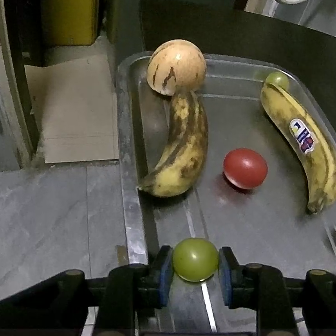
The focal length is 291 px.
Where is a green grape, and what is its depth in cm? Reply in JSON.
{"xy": [194, 259], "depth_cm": 15.1}
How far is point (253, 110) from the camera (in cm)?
27.8
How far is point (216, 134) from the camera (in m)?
0.247
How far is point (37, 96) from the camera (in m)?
1.203
